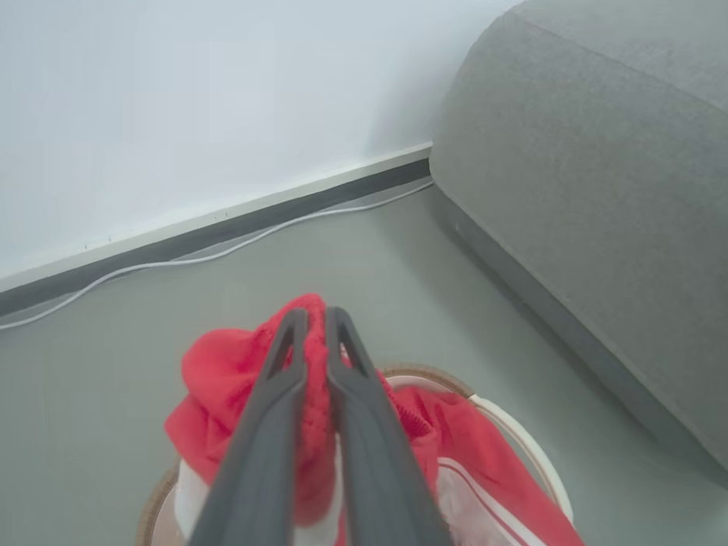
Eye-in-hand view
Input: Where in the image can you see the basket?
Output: <520, 438>
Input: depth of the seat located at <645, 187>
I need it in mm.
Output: 336mm
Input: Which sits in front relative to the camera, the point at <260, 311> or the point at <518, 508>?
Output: The point at <518, 508>
